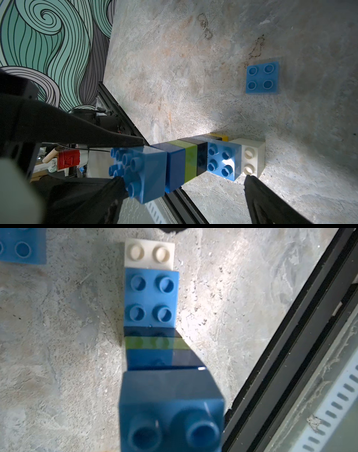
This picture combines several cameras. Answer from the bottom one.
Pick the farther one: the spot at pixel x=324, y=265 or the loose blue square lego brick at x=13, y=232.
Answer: the spot at pixel x=324, y=265
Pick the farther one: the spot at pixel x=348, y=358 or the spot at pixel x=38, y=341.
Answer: the spot at pixel x=348, y=358
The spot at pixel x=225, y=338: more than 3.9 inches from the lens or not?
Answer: yes
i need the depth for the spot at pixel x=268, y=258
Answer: 8.4 inches
